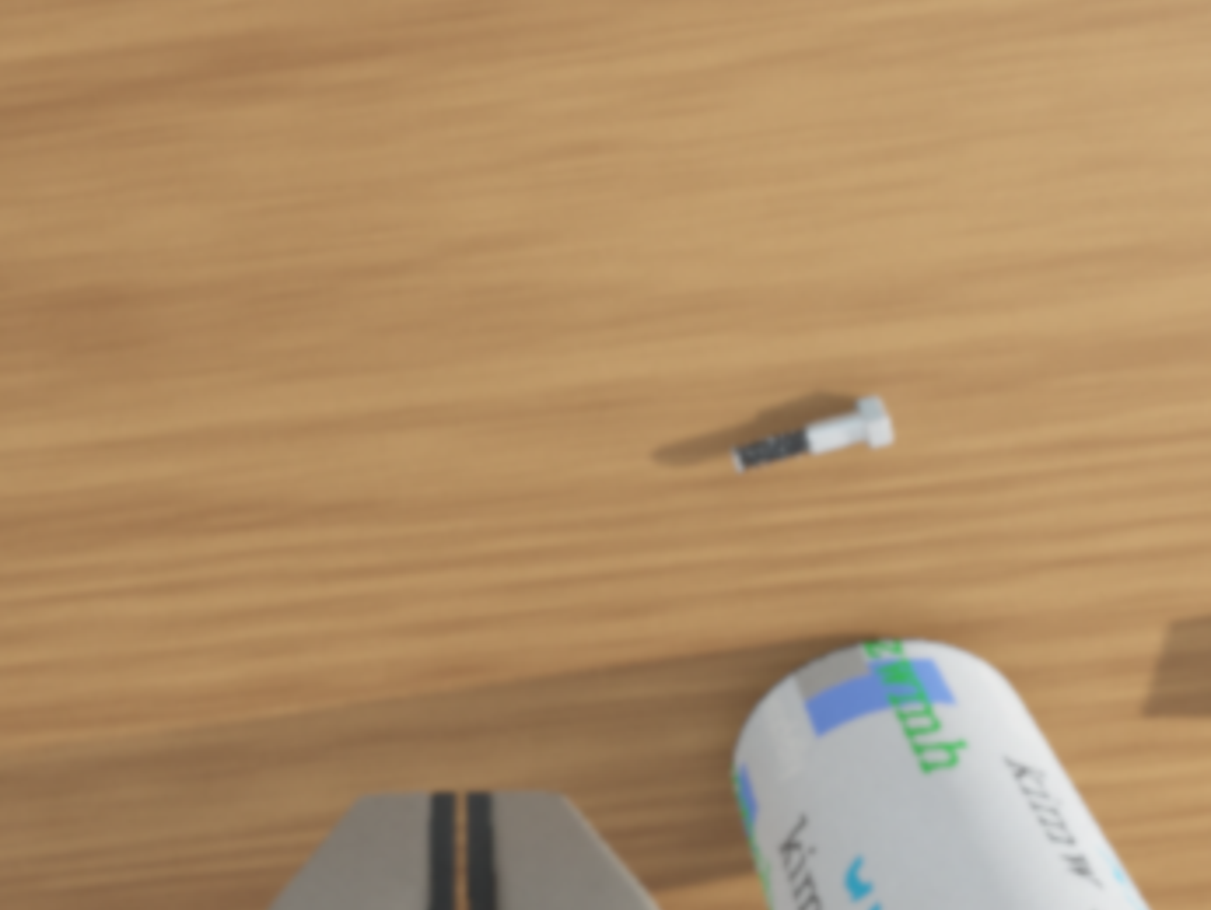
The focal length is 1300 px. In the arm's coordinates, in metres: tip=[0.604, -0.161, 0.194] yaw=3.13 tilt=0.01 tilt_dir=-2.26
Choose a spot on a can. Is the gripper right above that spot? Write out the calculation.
Can: pixel (936, 852)
Where the gripper would land: (451, 213)
Offset right in the image ≈ 0.084 m
Offset up in the image ≈ -0.098 m
Image right, in the arm's axes = (cos(yaw), sin(yaw)) = (cos(3.13), sin(3.13)) = (-1.000, 0.012)
Image up, in the arm's axes = (-sin(yaw), cos(yaw)) = (-0.012, -1.000)
Move = offset right × image right + offset up × image up = 0.084 × (-1.000, 0.012) + (-0.098) × (-0.012, -1.000) = (-0.083, 0.099) m
Target = tip + move = (0.604, -0.161) + (-0.083, 0.099) = (0.521, -0.062) m
Length of the move = √((-0.083)² + 0.099²) = 0.129 m
Lined up (within 0.02 m)? 0.129 ≥ 0.02, so no
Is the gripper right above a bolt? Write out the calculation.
Bolt: pixel (820, 435)
Where the gripper would land: (451, 213)
Offset right in the image ≈ 0.073 m
Offset up in the image ≈ -0.044 m
Image right, in the arm's axes = (cos(yaw), sin(yaw)) = (cos(3.13), sin(3.13)) = (-1.000, 0.012)
Image up, in the arm's axes = (-sin(yaw), cos(yaw)) = (-0.012, -1.000)
Move = offset right × image right + offset up × image up = 0.073 × (-1.000, 0.012) + (-0.044) × (-0.012, -1.000) = (-0.072, 0.045) m
Target = tip + move = (0.604, -0.161) + (-0.072, 0.045) = (0.532, -0.116) m
Length of the move = √((-0.072)² + 0.045²) = 0.085 m
Lined up (within 0.02 m)? 0.085 ≥ 0.02, so no
